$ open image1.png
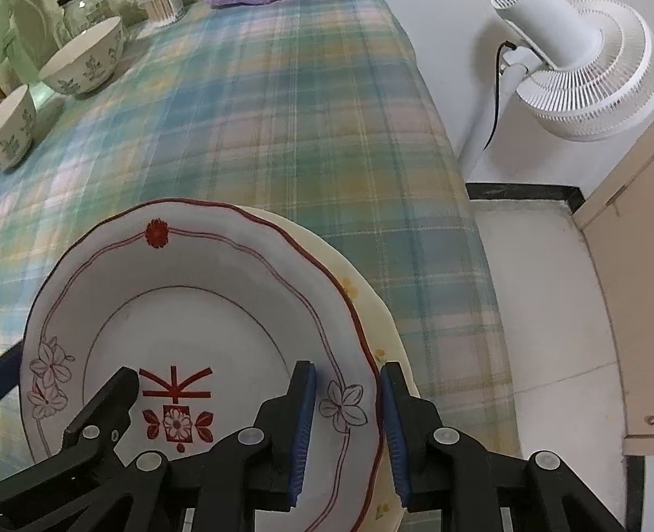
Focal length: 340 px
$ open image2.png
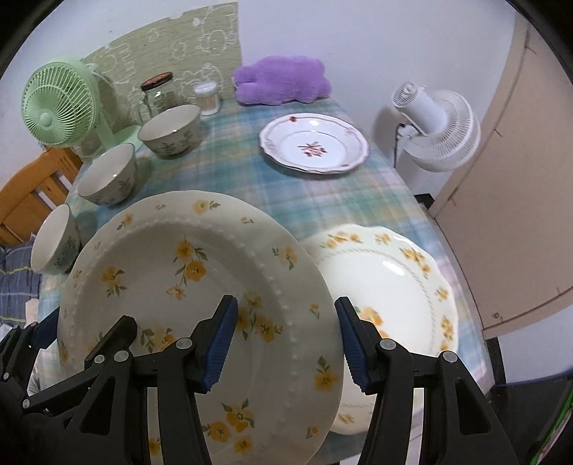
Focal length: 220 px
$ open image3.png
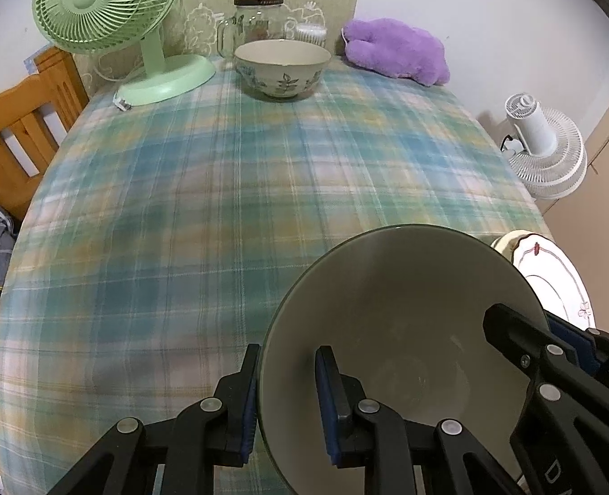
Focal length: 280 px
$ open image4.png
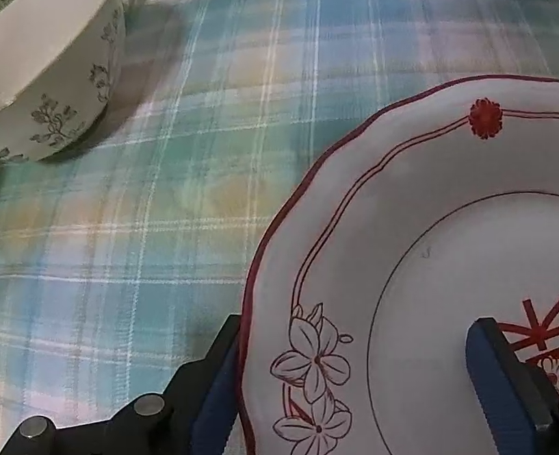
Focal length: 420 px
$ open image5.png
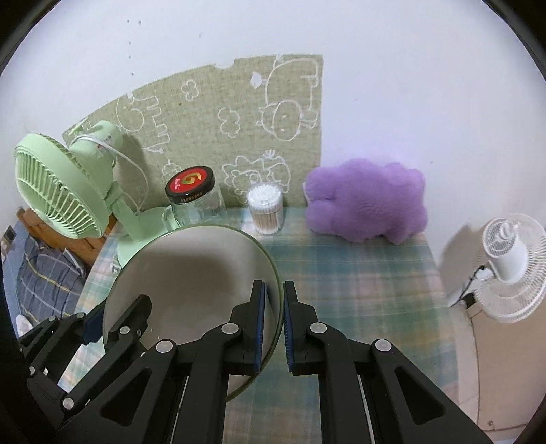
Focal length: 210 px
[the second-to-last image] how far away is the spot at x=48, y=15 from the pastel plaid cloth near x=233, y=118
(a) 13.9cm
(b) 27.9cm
(a) 13.9cm
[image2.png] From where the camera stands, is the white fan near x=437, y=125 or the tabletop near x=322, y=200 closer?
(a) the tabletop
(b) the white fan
(a) the tabletop
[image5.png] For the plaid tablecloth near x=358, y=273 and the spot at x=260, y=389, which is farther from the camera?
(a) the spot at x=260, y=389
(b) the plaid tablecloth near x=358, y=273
(b) the plaid tablecloth near x=358, y=273
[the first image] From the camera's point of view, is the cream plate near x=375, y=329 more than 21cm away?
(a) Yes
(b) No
(b) No
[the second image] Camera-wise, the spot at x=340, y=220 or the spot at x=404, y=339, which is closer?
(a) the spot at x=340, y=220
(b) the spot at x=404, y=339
(b) the spot at x=404, y=339
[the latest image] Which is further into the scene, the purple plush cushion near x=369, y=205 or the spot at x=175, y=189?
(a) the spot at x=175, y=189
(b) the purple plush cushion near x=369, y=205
(b) the purple plush cushion near x=369, y=205
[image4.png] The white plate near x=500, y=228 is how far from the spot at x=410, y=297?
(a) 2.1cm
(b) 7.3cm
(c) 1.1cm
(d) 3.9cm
(d) 3.9cm
